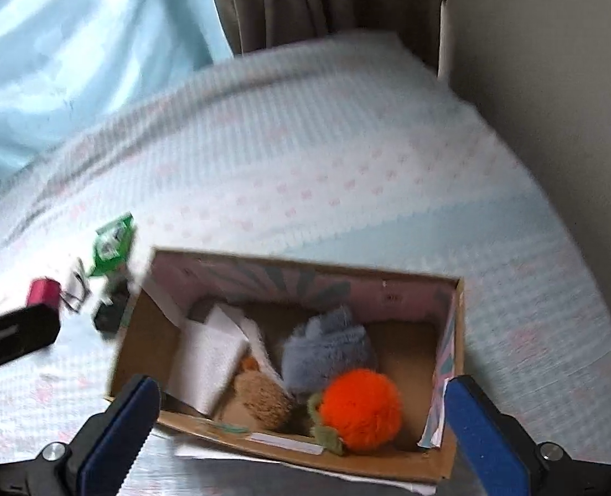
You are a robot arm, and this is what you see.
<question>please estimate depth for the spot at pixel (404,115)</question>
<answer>I'd estimate 532 millimeters.</answer>
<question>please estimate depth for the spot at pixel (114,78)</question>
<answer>I'd estimate 834 millimeters.</answer>
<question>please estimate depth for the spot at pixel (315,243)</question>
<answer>I'd estimate 427 millimeters.</answer>
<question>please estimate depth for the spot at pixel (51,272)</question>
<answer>I'd estimate 497 millimeters.</answer>
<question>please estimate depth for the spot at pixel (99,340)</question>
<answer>I'd estimate 414 millimeters.</answer>
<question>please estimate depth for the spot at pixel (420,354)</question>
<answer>I'd estimate 321 millimeters.</answer>
